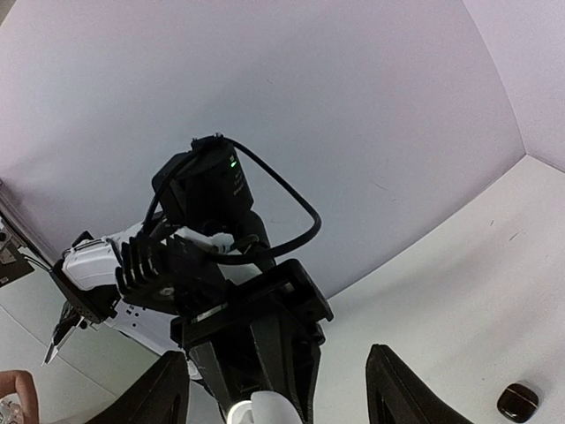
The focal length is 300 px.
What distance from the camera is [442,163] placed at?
55.1 cm

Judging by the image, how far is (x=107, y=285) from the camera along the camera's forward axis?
40.6cm

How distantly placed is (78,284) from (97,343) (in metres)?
1.070

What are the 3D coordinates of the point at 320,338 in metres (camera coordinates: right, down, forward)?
(0.030, 0.088, 0.198)

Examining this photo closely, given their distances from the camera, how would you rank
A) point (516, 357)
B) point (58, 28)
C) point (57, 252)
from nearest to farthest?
point (516, 357), point (58, 28), point (57, 252)

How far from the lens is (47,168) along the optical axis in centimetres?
52.6

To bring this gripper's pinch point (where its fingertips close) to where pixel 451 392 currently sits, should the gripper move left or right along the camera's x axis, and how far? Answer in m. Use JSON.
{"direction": "right", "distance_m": 0.248}

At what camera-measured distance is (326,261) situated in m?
0.638

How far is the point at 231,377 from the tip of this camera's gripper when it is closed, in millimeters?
78

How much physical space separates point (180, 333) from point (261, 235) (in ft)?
0.342

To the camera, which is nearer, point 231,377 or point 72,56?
point 231,377

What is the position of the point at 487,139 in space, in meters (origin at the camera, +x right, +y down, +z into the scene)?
(0.452, -0.157, 0.528)

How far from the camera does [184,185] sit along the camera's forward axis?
0.682 feet

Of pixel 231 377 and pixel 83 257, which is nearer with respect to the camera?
pixel 231 377

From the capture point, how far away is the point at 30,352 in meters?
1.258

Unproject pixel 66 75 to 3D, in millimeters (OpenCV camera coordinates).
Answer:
(-404, -264, 447)

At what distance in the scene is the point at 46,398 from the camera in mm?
1464

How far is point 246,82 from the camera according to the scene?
481 mm

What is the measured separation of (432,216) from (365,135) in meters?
0.242

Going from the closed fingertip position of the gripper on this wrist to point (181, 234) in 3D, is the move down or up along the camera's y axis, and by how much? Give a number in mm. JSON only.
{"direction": "up", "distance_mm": 42}

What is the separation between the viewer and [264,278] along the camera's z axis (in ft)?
0.603

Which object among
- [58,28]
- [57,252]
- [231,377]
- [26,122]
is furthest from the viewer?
[57,252]

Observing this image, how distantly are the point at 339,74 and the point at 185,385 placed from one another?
1.667 feet

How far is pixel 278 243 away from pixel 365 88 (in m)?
0.343

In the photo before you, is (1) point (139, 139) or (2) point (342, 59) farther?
(1) point (139, 139)

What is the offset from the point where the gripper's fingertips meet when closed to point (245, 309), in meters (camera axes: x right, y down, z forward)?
(-0.017, 0.005, 0.080)

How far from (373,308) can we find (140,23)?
68.4cm
